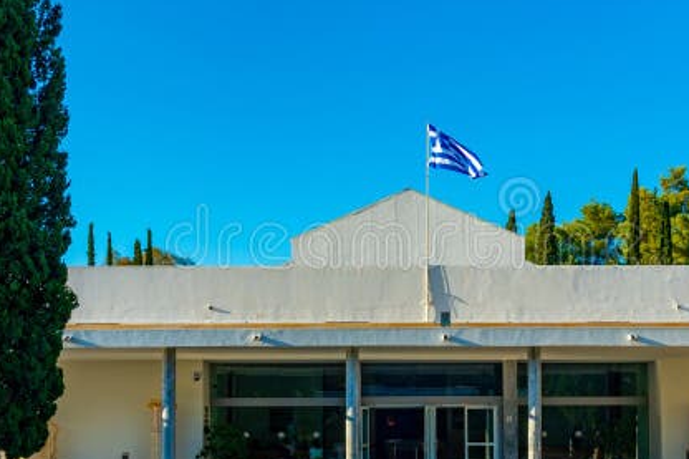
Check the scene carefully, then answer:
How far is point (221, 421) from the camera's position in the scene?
27.0 meters

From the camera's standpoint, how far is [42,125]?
1758 centimetres

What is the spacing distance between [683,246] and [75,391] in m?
24.7

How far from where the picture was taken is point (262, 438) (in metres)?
26.8

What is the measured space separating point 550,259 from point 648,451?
21.2 meters

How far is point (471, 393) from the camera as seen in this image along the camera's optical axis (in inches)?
1058

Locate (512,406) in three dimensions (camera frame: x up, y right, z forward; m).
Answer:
(-4.11, 3.90, 26.88)

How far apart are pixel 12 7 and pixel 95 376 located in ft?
41.5

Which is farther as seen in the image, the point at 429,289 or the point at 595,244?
the point at 595,244

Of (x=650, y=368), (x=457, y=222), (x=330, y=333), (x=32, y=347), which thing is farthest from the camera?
(x=457, y=222)

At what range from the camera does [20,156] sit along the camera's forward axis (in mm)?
16917

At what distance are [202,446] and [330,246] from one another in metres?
9.22

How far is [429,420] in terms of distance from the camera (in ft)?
87.7

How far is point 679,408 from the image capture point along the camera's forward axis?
88.2ft

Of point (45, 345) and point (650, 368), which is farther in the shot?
point (650, 368)

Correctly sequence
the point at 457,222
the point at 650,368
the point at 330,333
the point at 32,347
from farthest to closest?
1. the point at 457,222
2. the point at 650,368
3. the point at 330,333
4. the point at 32,347

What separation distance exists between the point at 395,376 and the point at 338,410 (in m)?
1.50

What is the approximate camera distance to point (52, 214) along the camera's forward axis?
57.6ft

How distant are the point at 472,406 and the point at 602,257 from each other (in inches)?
907

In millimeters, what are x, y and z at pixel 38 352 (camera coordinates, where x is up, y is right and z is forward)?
(-1739, -4322, 16855)

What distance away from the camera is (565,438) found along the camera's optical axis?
27.2 meters

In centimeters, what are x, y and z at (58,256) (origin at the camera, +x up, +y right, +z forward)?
(-39, -417, 1739)

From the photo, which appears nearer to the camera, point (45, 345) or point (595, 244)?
point (45, 345)
